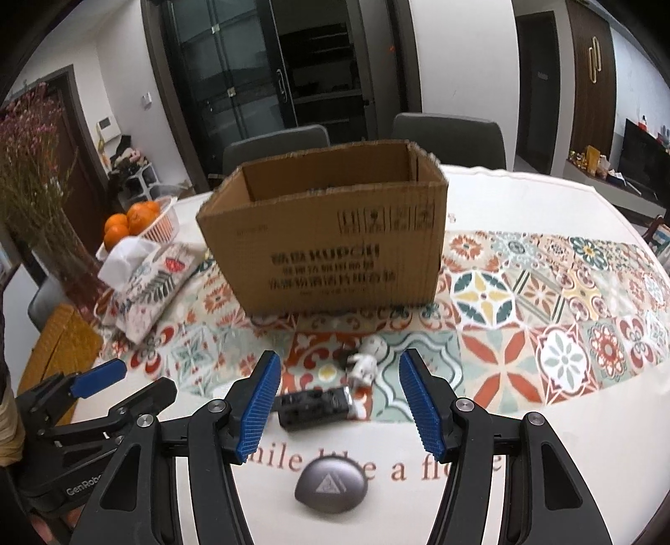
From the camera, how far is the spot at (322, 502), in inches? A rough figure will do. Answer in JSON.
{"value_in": 6}
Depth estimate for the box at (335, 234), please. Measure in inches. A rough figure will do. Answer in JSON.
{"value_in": 9}
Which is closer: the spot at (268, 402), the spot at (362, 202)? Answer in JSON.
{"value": "spot at (268, 402)"}
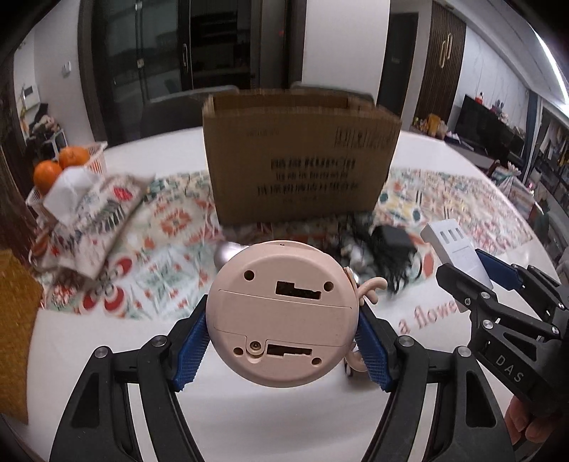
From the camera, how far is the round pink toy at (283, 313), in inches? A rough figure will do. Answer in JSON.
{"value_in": 3}
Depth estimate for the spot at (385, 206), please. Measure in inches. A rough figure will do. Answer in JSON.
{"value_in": 13}
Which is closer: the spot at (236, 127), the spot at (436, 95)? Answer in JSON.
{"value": "spot at (236, 127)"}
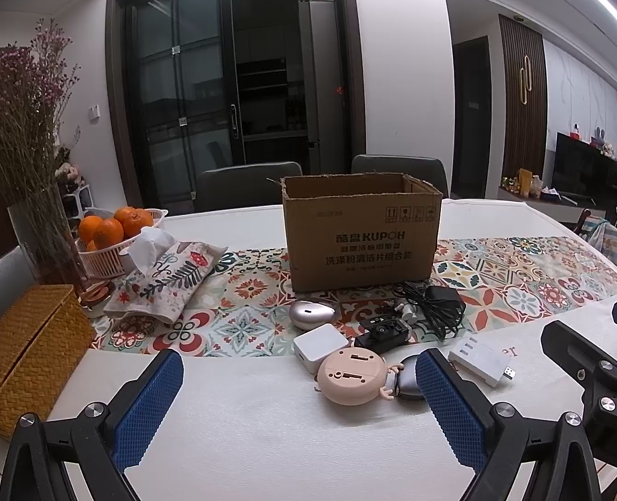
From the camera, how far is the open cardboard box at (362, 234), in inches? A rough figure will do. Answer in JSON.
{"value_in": 15}
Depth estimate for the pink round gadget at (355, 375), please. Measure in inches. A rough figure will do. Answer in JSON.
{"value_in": 10}
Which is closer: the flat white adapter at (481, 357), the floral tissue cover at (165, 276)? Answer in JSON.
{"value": "flat white adapter"}
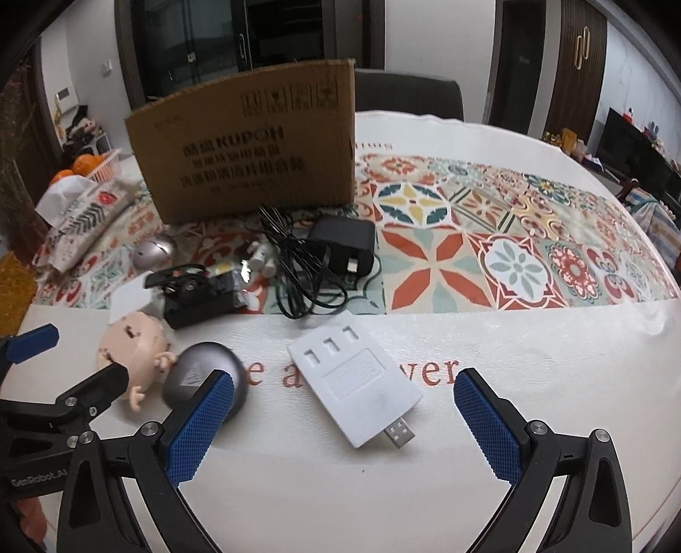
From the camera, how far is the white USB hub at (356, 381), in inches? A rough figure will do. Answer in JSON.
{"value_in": 5}
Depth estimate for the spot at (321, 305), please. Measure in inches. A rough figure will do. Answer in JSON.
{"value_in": 7}
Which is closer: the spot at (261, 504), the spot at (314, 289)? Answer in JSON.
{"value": "spot at (261, 504)"}
